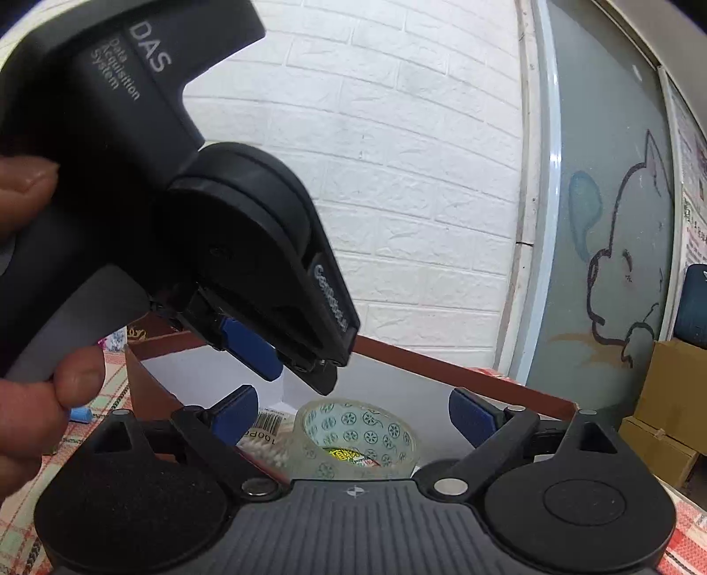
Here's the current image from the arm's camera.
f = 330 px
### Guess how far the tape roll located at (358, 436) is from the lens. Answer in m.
0.255 m

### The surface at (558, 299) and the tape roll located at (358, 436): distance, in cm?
61.9 cm

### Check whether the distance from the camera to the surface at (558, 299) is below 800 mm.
yes

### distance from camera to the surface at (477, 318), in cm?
61.8 cm

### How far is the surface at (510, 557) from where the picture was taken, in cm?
3.6 cm

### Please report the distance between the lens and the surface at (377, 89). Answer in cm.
46.6 cm

